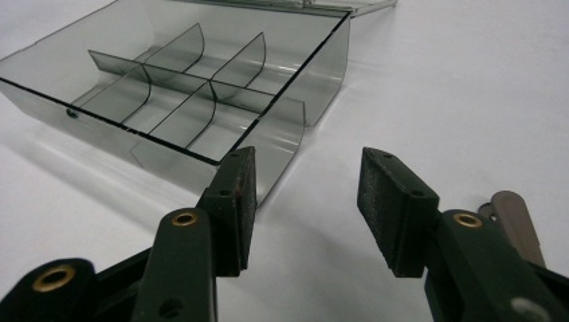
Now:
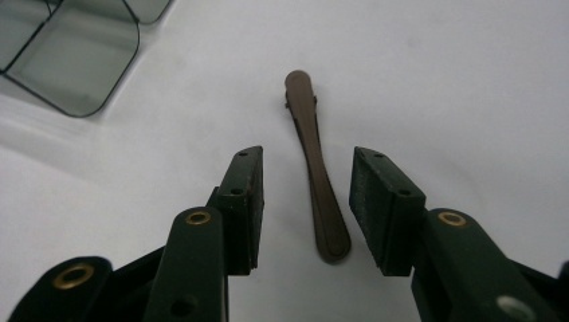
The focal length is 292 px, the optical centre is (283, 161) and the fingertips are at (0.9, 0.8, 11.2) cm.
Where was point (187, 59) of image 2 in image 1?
[348, 164]
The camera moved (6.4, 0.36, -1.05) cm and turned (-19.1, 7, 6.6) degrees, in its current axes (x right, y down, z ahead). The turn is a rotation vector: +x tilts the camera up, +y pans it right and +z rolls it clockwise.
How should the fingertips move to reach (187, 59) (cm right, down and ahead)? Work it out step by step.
Same point in image 1: (348, 164)
Lens distortion: small
Without the rotation = (348, 164) rotated by (19.1, -7, -6.6) degrees = (308, 58)
Shift in x = 308 − 187 = 121 px
Pixels from centre = 308 − 283 = 25 px
Depth = (focal length × move right − pixels from centre × move ahead) / shift = (292 × 6.4 − 25 × (-1.05)) / 121 = (1868.8 − (-26.25)) / 121 = 1895.05 / 121 = 15.7 cm
Right of the camera = (x − centre x) × depth / focal length = (187 − 283) × 15.7 / 292 = -5.2 cm
Down from the camera = (y − centre y) × depth / focal length = (59 − 161) × 15.7 / 292 = -5.5 cm
From the fingertips = (right, down, depth) − fingertips = (-5.2, -5.5, 15.7) − (0.9, 0.8, 11.2) = (-6.1, -6.3, 4.5) cm
Is that point where the fingertips would close? no
